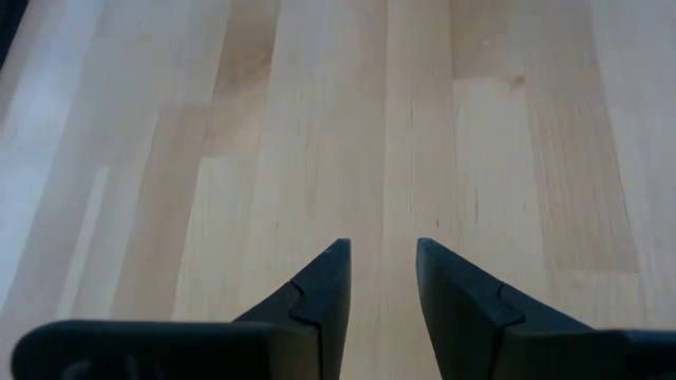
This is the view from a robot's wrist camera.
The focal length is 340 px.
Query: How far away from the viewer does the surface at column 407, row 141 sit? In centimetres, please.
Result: 23.4 cm
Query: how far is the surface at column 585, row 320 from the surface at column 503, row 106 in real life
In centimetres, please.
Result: 13.8 cm
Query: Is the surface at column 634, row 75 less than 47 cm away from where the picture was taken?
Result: yes
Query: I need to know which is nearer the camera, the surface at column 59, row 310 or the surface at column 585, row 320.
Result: the surface at column 585, row 320
